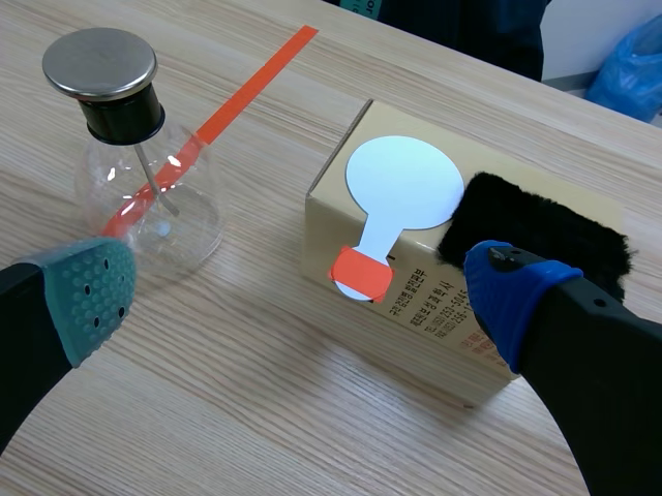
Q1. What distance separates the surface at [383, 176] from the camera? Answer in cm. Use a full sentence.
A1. The depth of the surface at [383, 176] is 23.7 cm.

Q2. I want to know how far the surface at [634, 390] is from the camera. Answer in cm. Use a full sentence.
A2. In this image, the depth of the surface at [634, 390] is roughly 6.3 cm.

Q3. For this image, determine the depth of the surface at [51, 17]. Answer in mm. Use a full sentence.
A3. In this image, the depth of the surface at [51, 17] is roughly 443 mm.

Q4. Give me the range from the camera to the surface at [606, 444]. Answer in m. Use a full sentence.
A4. The surface at [606, 444] is at a depth of 0.069 m.

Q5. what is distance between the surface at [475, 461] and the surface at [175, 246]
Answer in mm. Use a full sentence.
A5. The distance separating the surface at [475, 461] and the surface at [175, 246] is roughly 245 mm.

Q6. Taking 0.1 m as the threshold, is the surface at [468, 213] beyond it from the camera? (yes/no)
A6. yes

